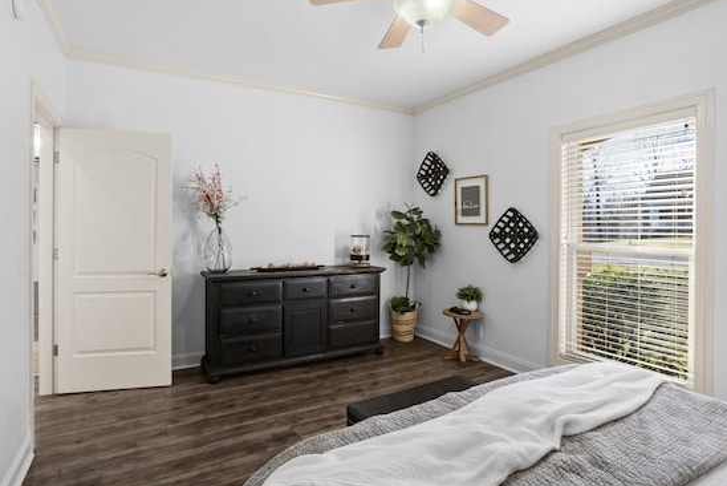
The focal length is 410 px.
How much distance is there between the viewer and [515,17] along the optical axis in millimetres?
2791

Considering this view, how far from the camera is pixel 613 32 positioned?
9.58 ft

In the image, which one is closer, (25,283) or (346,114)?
(25,283)

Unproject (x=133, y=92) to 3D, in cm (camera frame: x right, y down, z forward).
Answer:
(-201, -132, 354)

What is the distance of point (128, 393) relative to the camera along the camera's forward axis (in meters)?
3.21

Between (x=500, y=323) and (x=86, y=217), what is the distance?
3655 millimetres

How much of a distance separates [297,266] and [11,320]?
2.29m

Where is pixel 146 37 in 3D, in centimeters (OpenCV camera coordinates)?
(-166, -157, 309)

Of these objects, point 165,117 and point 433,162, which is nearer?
point 165,117

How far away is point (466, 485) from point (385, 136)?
4225 millimetres

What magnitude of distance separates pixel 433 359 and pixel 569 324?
51.8 inches

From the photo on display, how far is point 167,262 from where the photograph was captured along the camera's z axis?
3395 mm

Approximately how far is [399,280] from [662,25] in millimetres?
3370

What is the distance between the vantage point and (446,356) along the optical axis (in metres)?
4.13

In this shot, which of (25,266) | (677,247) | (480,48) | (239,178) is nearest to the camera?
(25,266)

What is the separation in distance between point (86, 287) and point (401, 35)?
2.99 m

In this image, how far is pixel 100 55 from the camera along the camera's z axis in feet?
11.0

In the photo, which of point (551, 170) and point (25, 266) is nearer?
point (25, 266)

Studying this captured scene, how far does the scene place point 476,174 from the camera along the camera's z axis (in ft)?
13.6

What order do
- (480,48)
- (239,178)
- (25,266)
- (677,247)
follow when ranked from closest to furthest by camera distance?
(25,266)
(677,247)
(480,48)
(239,178)

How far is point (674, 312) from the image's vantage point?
2760 mm

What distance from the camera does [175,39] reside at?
3.11m

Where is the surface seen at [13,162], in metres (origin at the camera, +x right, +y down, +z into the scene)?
(-1.73, -0.40, 2.01)
